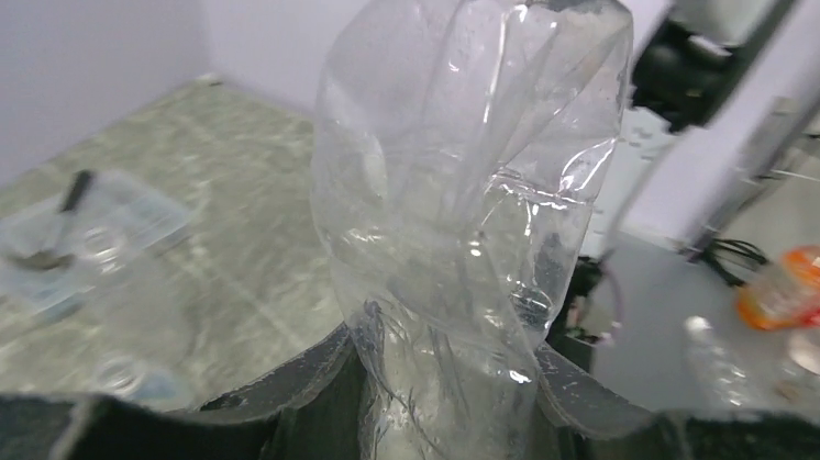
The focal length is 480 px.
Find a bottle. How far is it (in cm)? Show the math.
Location: (729, 390)
Endpoints: (698, 384), (734, 357)
Span in pixels = sqrt((734 - 698)**2 + (384 - 357)**2) = 45 px
True span ~ 6.4 cm
Depth = focal length * true span / span in pixels = 480 * 6.4 / 45 = 68.3 cm
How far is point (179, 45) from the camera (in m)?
0.839
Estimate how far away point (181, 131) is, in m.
0.790
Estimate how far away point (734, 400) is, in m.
0.647
